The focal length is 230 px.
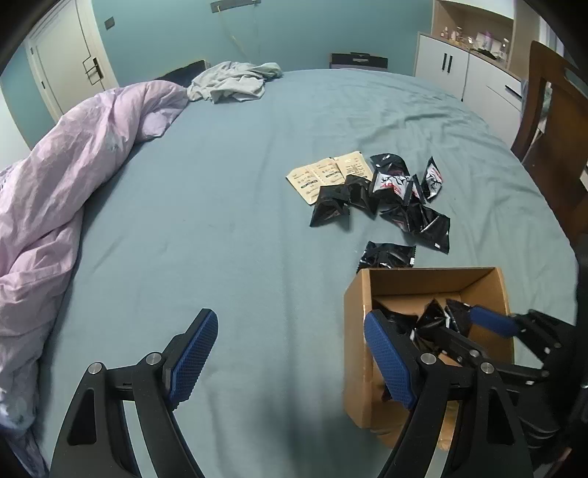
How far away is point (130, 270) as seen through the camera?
0.284 meters

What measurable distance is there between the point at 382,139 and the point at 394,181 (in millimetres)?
186

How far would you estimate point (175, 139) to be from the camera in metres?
0.466

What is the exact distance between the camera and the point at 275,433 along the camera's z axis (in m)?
0.177

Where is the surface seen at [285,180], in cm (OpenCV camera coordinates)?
(-1.0, -11.1, 34.7)

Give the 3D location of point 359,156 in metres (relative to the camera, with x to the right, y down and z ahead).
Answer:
(0.113, -0.156, 0.341)

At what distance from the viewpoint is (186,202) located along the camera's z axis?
343 millimetres

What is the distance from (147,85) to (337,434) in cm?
86.9

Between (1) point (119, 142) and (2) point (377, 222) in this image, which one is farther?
(1) point (119, 142)

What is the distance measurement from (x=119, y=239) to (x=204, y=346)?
13.89 inches

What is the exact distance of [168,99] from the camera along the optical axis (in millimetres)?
500

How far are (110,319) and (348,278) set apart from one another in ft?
1.120

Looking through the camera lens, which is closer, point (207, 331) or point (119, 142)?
point (207, 331)

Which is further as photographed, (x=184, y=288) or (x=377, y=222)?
(x=377, y=222)

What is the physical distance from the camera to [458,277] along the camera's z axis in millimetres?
197

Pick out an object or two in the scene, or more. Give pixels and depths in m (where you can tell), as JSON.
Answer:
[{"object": "box", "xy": [353, 331], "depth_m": 0.187}, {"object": "crumpled lilac duvet", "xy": [74, 177]}, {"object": "wooden chair", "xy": [551, 110]}]

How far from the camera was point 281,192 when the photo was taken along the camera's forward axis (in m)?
0.333

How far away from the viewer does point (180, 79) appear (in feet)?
3.516
